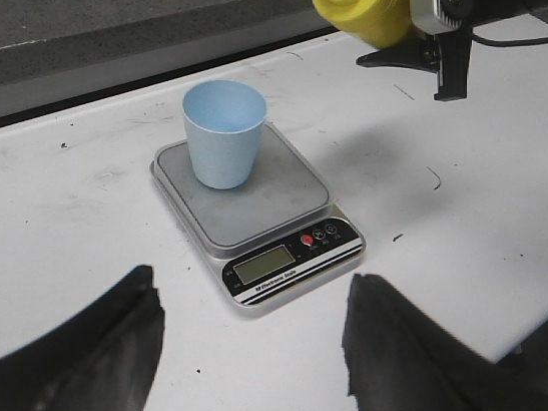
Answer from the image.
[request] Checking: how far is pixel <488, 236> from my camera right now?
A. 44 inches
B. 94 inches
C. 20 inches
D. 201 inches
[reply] C. 20 inches
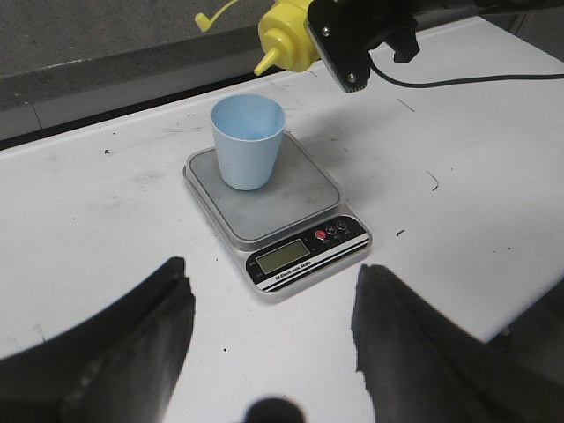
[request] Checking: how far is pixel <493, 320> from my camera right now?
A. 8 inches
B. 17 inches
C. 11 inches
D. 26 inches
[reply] B. 17 inches
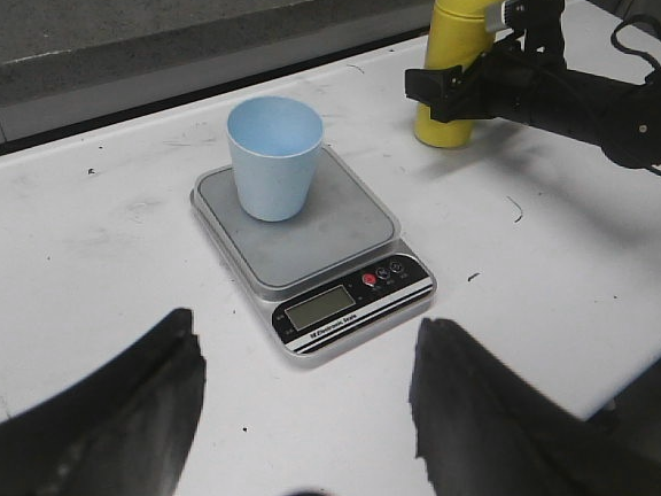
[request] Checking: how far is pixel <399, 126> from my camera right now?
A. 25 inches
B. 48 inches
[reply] A. 25 inches
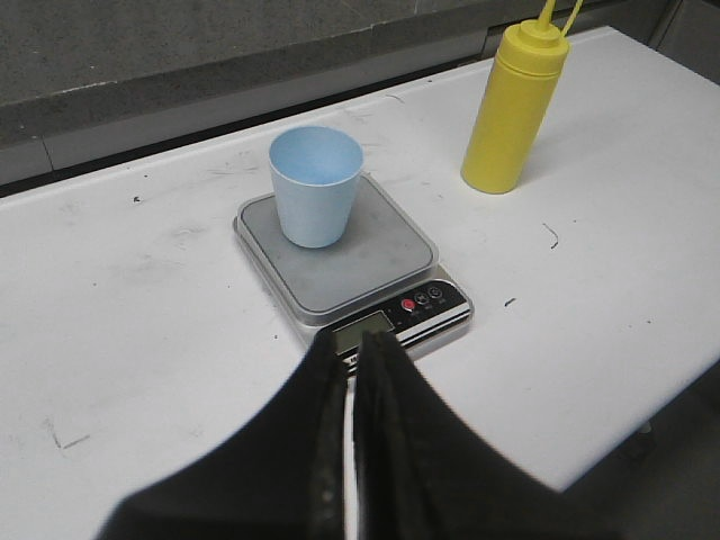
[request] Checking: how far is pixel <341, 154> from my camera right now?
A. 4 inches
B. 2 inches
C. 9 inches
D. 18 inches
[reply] D. 18 inches
